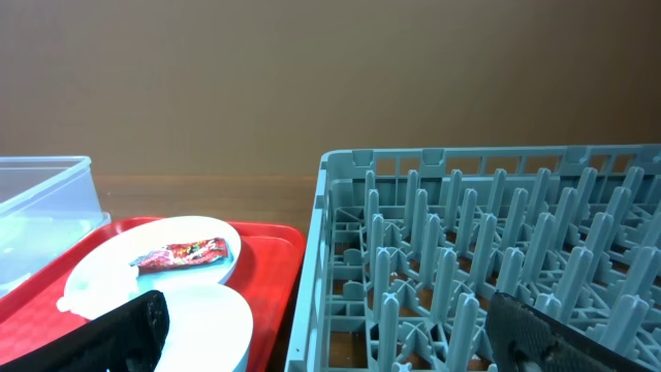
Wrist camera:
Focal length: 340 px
Report the depth value at point 431,23.
[a] 0.517 m
[b] 0.815 m
[a] 0.517 m

Can you estimate how far point 33,223 is from point 652,125?
[a] 1.928 m
[b] 0.911 m
[c] 0.430 m
[b] 0.911 m

In the actual world, point 431,23 is how far from point 167,222?
[a] 0.931 m
[b] 0.489 m
[b] 0.489 m

